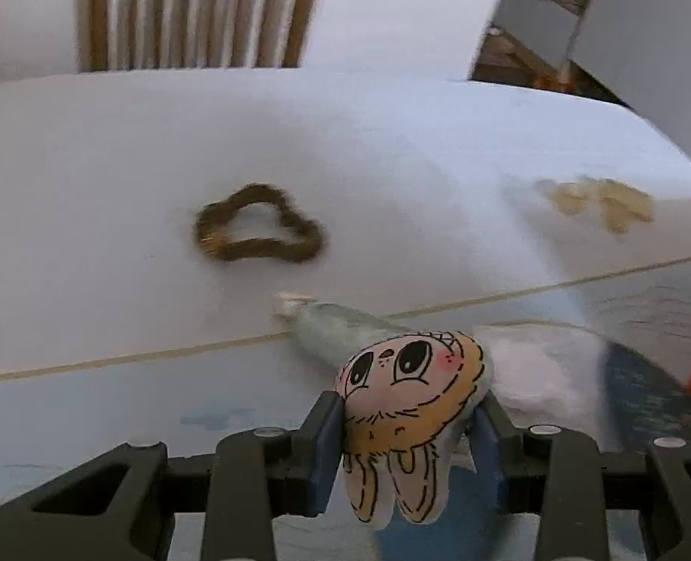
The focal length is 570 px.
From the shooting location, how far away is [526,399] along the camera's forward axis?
0.308 m

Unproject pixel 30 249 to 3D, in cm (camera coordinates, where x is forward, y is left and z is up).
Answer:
(31.3, 19.3, 1.8)

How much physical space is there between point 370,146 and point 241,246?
172 mm

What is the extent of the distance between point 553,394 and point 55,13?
1.109m

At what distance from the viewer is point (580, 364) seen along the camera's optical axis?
335mm

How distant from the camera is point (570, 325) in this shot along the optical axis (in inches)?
14.16

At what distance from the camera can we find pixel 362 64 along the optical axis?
4.336 ft

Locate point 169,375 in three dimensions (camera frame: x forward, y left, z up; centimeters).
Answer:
(27.6, 8.9, -4.7)

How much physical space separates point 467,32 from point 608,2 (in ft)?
4.648

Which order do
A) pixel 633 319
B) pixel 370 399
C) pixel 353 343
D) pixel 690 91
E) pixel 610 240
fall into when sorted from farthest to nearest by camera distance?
pixel 690 91 → pixel 610 240 → pixel 633 319 → pixel 353 343 → pixel 370 399

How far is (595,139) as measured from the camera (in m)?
0.572

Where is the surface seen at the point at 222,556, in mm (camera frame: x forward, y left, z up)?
(66, 16, -35)

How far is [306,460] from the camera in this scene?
0.106 m

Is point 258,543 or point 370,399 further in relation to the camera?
point 370,399

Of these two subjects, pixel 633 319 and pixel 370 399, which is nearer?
pixel 370 399

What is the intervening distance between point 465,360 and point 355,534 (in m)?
0.140

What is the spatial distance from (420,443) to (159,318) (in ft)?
0.682

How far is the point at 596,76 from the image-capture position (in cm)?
242.1

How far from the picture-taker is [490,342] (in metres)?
0.335

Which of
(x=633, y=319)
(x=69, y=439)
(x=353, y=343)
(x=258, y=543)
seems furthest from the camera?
(x=633, y=319)

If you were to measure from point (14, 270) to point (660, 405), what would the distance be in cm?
40.6

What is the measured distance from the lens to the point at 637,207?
1.540 ft

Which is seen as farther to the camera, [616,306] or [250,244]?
[616,306]
